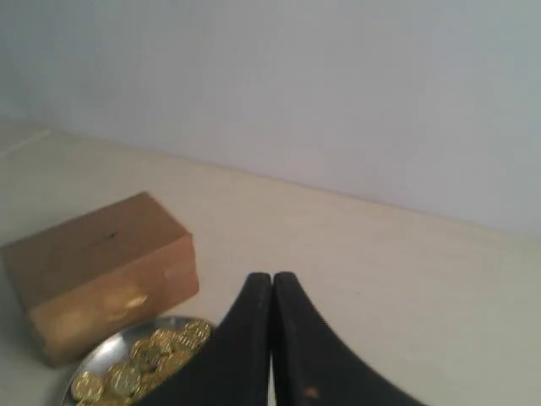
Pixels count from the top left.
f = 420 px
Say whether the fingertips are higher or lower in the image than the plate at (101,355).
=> higher
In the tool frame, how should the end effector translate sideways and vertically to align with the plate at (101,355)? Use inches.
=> left by 7 inches, then down by 11 inches
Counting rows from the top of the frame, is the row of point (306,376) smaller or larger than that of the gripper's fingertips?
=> larger
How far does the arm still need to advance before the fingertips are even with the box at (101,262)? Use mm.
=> roughly 309 millimeters
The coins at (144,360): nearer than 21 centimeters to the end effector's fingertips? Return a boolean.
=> false
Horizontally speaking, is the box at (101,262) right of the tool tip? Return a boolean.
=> false
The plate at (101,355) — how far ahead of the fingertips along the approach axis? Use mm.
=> roughly 283 millimeters
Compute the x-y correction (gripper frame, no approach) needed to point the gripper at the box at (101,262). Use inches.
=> left by 7 inches, then down by 7 inches
